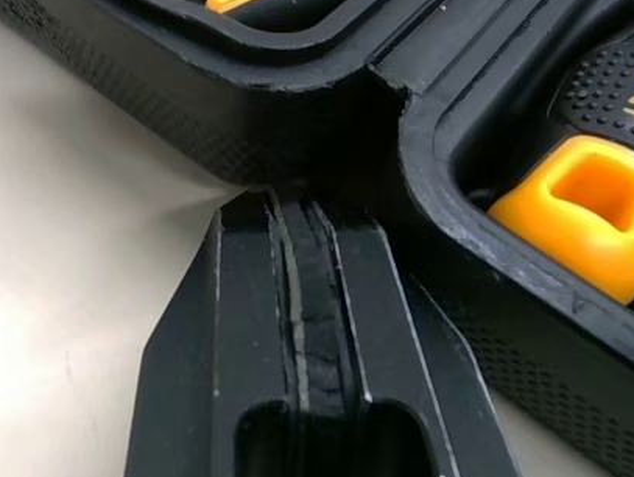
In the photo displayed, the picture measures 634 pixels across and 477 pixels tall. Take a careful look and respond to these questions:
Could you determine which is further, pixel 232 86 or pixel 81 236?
pixel 81 236

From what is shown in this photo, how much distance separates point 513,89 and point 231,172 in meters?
0.042

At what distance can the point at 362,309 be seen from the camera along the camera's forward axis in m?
0.062

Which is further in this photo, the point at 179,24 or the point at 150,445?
the point at 179,24

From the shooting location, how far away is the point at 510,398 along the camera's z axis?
9.1cm

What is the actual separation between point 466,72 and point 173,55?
0.038 m

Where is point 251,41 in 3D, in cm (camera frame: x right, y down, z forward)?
(-0.8, -2.4, 7.3)

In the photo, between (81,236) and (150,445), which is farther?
(81,236)

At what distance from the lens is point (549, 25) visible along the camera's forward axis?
91mm

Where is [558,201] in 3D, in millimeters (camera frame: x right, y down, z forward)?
(32, -5, 82)

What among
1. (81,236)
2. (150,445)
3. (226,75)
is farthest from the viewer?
(81,236)

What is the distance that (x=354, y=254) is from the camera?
68mm

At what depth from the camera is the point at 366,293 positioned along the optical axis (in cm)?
6.4

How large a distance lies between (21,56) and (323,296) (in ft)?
0.278

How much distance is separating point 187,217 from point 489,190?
4.8 centimetres

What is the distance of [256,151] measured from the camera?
8.6 centimetres

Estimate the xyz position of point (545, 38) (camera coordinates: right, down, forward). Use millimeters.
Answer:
(34, -30, 92)

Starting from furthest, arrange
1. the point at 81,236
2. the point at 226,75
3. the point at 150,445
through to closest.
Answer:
the point at 81,236 → the point at 226,75 → the point at 150,445

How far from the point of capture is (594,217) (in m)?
0.081

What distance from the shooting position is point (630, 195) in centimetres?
8.2

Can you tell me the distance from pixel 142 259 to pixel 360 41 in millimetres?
48

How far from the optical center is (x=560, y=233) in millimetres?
80

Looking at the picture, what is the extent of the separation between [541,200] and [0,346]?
79 mm
